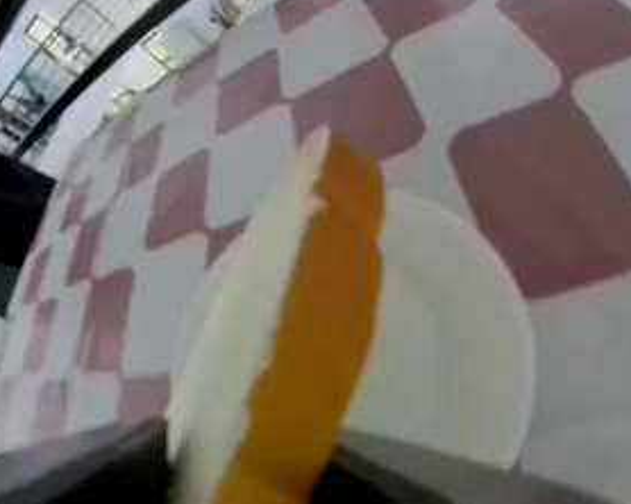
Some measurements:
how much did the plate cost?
i can't tell its price from a photo.
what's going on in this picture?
a gripper is holding something that looks like a piece of bread with an orange-brown crust over a white plate on a red and white checkered surface.
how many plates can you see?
there's one plate.
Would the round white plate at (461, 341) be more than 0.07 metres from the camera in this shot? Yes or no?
Yes.
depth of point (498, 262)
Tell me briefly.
Around 0.123 metres.
